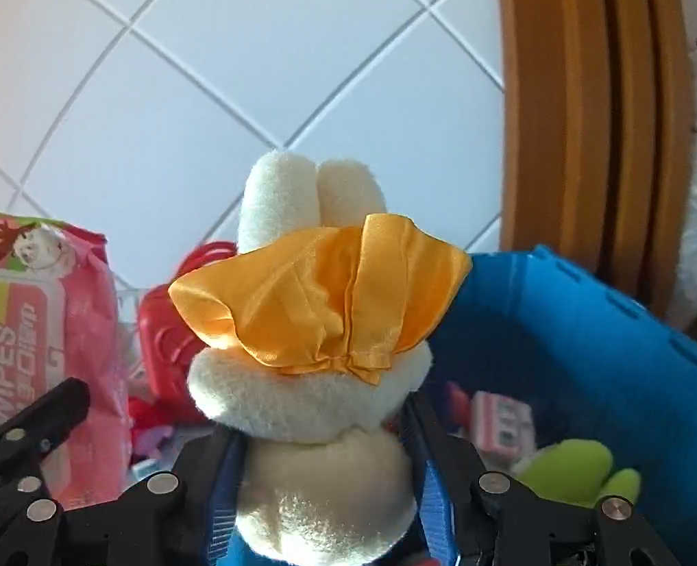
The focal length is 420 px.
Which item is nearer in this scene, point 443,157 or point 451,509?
point 451,509

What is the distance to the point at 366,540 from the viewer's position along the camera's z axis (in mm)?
99

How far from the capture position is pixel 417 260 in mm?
121

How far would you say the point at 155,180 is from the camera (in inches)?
28.98

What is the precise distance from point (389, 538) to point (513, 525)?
0.156 ft

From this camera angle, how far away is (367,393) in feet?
0.37

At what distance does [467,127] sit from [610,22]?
39.1 centimetres

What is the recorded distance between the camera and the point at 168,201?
0.76m

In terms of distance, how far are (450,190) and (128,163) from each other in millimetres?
635

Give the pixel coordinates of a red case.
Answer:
(166, 343)

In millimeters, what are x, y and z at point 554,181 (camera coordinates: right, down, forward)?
(394, -194, 724)

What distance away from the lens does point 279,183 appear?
0.14 metres

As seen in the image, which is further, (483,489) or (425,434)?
(425,434)

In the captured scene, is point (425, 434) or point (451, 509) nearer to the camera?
point (451, 509)

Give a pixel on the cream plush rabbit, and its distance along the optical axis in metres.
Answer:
(324, 440), 0.106 metres

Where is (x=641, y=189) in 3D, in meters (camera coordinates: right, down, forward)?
(0.578, -0.185, 0.675)

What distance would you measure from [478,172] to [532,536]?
2.742ft

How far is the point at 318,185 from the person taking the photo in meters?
0.14

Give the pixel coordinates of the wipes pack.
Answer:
(8,343)

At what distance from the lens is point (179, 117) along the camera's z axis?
2.368 ft

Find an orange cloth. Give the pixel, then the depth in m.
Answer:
(324,295), 0.108 m
